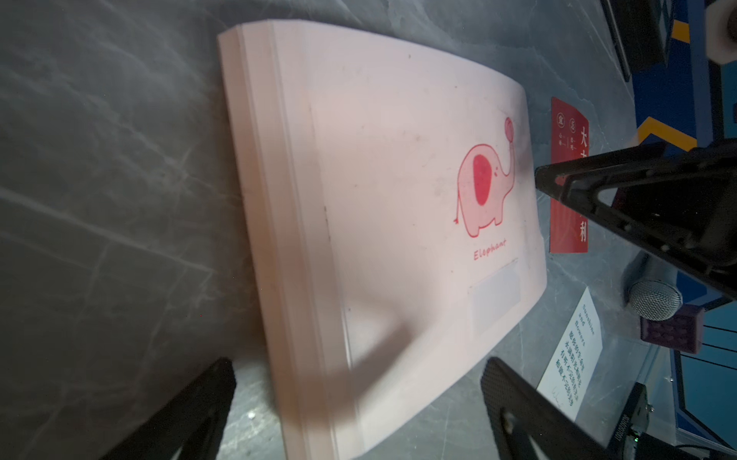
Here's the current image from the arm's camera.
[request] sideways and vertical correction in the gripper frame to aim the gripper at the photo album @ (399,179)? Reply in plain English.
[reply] The sideways and vertical offset from the gripper's axis to the photo album @ (399,179) is 1.5 centimeters right and 5.7 centimeters up.
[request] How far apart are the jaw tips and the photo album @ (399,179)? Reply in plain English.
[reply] Measured at the fingertips, my distance to the photo album @ (399,179) is 7.0 centimeters.
